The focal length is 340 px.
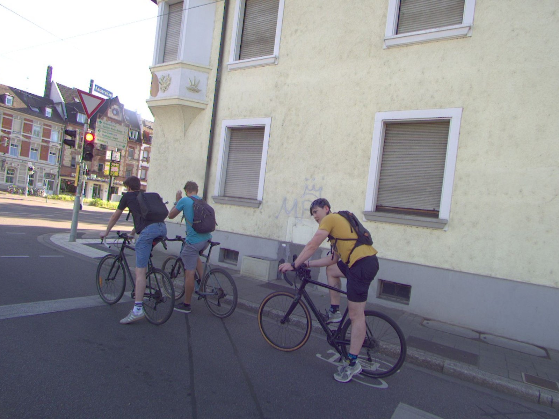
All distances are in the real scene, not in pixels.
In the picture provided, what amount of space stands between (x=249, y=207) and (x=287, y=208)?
3.39ft

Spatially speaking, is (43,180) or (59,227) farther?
(43,180)

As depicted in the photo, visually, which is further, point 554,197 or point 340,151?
point 340,151

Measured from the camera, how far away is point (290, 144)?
785cm

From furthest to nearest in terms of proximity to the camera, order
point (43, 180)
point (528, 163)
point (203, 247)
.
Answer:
point (43, 180)
point (528, 163)
point (203, 247)

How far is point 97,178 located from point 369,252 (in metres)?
63.1

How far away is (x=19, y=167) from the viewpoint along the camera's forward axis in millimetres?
50285

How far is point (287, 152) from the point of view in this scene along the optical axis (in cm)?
786

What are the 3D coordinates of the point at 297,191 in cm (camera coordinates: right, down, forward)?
(41, -39, 767)

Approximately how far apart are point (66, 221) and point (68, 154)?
46875 mm

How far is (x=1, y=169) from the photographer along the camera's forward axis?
4856 centimetres

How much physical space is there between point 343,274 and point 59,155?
6255 centimetres

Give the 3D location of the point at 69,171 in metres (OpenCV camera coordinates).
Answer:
(-33.91, -5.89, 56.18)

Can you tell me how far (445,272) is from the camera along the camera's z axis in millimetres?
5940

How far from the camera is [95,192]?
215ft

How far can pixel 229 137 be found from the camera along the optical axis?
29.4 feet

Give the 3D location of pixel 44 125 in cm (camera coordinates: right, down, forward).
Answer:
(-3550, -1220, 5273)

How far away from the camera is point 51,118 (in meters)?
53.4

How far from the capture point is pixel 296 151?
305 inches

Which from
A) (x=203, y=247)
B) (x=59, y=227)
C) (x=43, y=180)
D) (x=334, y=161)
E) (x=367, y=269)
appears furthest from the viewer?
(x=43, y=180)

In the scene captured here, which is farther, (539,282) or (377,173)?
(377,173)

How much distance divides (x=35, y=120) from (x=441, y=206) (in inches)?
2412

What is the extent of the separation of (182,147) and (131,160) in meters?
61.5
